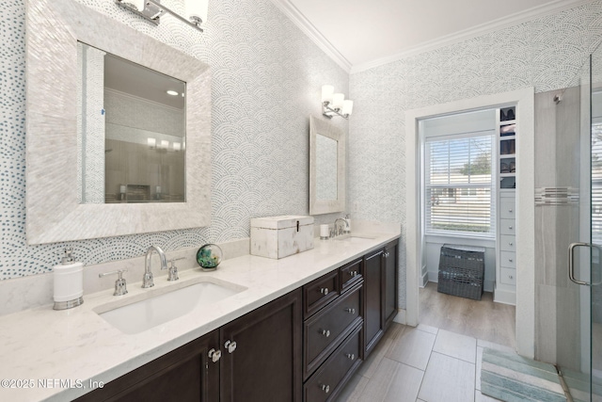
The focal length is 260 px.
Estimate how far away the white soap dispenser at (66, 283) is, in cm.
93.6
